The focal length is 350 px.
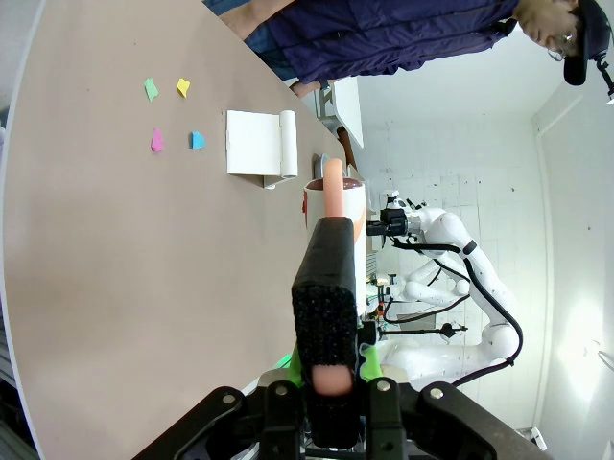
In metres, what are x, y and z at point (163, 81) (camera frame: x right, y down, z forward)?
(-0.175, -0.186, 0.371)

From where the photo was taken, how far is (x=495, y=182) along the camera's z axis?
11.866 feet

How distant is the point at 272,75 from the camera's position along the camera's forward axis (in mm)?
691

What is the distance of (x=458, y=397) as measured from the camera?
0.09 meters

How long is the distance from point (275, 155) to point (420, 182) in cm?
374.5

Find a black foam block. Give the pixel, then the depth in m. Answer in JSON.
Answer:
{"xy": [326, 288], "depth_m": 0.089}

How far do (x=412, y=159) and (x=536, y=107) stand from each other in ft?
5.46

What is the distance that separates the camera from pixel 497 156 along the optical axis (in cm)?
360.1

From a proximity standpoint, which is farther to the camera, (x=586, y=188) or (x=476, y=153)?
(x=476, y=153)

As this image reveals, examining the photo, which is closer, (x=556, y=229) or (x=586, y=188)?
(x=586, y=188)

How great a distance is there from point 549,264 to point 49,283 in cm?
427.1

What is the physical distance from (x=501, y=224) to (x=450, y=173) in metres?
0.85

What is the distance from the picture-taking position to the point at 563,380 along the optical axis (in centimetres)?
276.6

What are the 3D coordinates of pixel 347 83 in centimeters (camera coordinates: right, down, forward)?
(19.4, -72.8, 156.2)

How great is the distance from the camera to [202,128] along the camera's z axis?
1.488 feet

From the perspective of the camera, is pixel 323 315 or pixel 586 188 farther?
pixel 586 188

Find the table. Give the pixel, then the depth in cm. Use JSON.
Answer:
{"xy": [116, 288], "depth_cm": 29.9}

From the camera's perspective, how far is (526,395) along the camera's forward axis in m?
3.35

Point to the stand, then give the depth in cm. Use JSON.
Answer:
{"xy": [254, 144], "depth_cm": 52.4}

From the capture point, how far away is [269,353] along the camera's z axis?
611 mm
